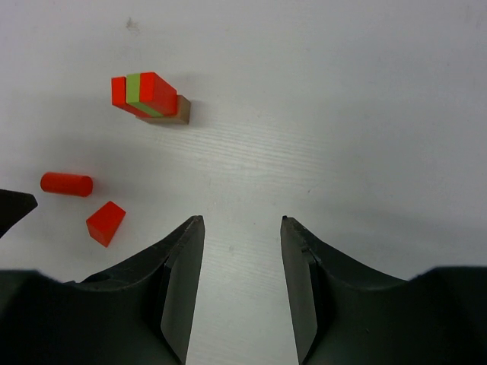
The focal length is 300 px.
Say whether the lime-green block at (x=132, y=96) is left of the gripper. Yes.
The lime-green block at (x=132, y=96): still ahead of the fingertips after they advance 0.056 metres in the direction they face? Yes.
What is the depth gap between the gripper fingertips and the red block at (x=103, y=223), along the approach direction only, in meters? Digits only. 0.091
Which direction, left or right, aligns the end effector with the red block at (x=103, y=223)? left
